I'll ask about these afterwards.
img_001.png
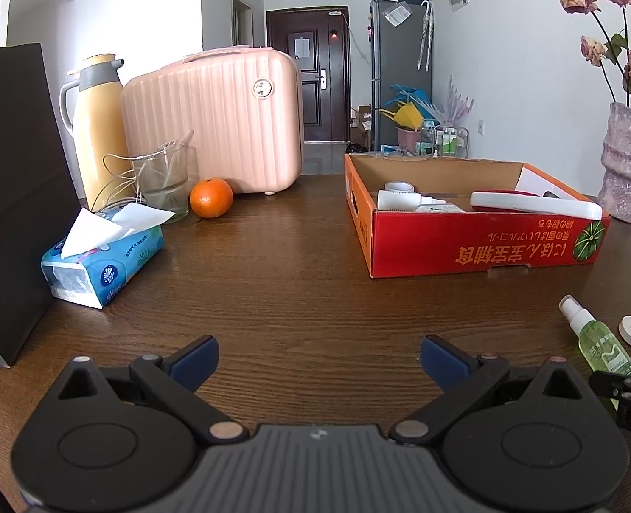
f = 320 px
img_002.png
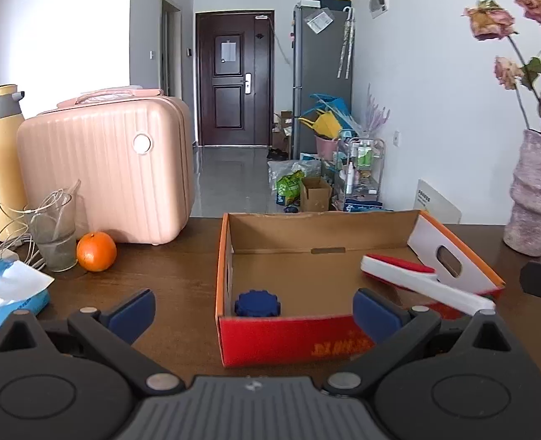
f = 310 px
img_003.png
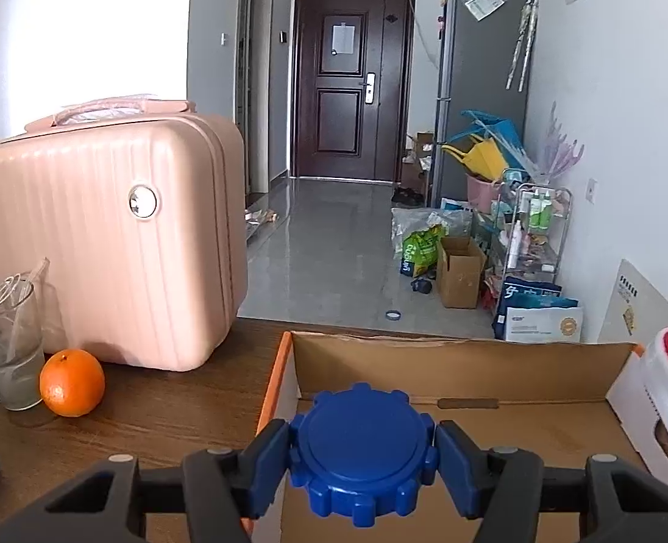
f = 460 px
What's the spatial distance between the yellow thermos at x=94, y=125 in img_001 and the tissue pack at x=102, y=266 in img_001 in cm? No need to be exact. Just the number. 36
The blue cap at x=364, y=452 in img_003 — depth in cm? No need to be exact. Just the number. 13
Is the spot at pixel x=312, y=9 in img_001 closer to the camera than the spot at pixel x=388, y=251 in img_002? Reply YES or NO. NO.
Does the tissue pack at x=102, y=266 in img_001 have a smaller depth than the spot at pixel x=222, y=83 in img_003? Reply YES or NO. YES.
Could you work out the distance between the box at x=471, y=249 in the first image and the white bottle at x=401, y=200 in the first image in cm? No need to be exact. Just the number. 16
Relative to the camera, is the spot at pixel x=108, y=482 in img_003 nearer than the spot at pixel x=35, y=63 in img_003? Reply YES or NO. YES.
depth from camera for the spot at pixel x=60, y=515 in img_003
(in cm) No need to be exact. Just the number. 6
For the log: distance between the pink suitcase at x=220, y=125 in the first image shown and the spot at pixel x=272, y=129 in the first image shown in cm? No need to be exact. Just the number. 8
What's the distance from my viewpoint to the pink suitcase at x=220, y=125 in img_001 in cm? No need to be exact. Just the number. 44
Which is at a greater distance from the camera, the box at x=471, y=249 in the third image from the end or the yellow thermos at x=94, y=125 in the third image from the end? yellow thermos
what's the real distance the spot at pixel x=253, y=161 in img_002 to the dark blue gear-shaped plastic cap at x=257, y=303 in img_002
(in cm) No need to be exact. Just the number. 369
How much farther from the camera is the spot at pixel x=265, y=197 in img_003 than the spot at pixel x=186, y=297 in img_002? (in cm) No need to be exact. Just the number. 361
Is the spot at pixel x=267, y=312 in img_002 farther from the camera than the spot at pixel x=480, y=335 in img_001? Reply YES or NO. YES.
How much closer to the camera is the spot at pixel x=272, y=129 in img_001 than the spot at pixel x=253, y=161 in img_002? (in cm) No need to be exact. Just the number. 349
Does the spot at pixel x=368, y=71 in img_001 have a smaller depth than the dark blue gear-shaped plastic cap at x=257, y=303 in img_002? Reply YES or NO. NO.
